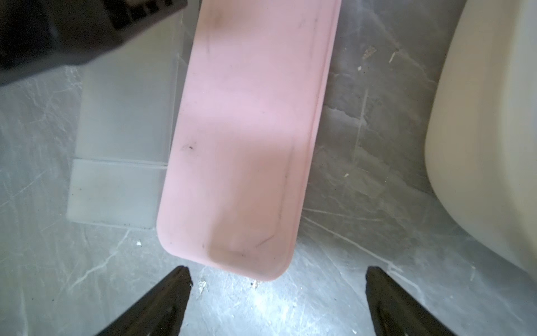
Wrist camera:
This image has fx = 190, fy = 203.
In the gripper frame, how far must I translate up or down so I'm aligned with the pink pencil case seen at 247,130 (centimeters)? Use a full sentence. On the wrist cam picture, the pink pencil case seen at 247,130 is away from where the fingers aim, vertically, by 5.5 centimetres up.
How far must the jaws travel forward to reach the level of the pink pencil case seen at 247,130 (centimeters)? Use a full sentence. Looking down the gripper's axis, the fingertips are behind the pink pencil case seen at 247,130 by 5.1 centimetres.
Lateral shift needed to align the end effector with the pink pencil case seen at 247,130 (centimeters)? Use a full sentence. The lateral shift required before the jaws line up with the pink pencil case seen at 247,130 is 1.7 centimetres left.
